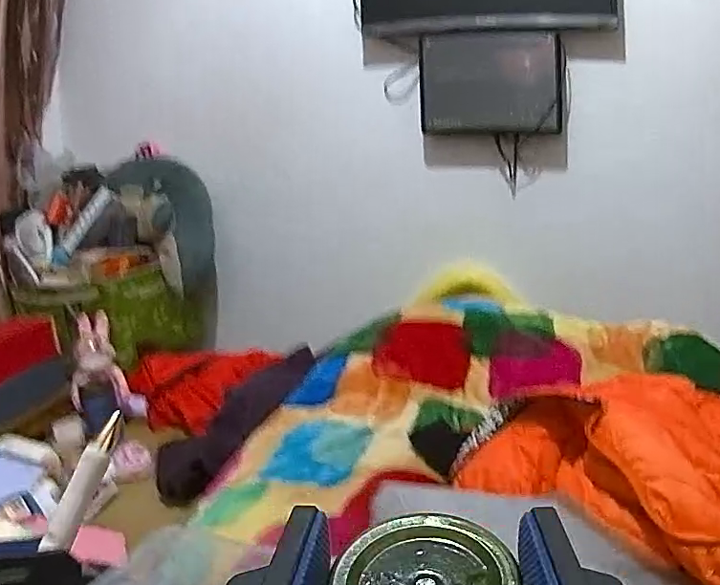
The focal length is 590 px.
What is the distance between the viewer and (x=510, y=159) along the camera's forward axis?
1656 millimetres

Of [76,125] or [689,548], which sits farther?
[76,125]

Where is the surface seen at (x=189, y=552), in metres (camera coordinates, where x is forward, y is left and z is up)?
(0.345, 0.114, -0.163)

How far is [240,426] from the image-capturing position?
99.9 centimetres

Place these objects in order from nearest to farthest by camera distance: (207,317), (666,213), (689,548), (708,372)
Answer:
(689,548), (708,372), (666,213), (207,317)

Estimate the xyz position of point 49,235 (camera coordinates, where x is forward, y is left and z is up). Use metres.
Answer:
(1.930, 1.124, 0.238)

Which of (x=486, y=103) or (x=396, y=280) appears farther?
(x=396, y=280)

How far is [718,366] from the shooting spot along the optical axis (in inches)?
31.11

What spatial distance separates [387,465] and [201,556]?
39.9cm

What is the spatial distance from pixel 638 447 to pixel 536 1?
4.514ft

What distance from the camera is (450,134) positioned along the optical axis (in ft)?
5.564

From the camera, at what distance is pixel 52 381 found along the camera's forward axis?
4.127 ft

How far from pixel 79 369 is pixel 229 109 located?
1065 millimetres

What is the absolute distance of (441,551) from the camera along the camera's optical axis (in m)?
0.115

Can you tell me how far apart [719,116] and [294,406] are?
1399 mm

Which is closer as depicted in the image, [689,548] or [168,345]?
[689,548]

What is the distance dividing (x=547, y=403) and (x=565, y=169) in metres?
1.186

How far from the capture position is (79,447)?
1.093 meters

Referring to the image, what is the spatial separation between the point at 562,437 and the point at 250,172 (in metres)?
1.601

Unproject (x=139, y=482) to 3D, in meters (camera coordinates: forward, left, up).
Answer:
(1.040, 0.432, -0.349)

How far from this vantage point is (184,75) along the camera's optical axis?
194.0 centimetres

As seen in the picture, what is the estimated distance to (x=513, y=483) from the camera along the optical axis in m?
0.522

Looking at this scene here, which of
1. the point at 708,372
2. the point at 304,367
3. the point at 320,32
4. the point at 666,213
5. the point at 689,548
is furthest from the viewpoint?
the point at 320,32
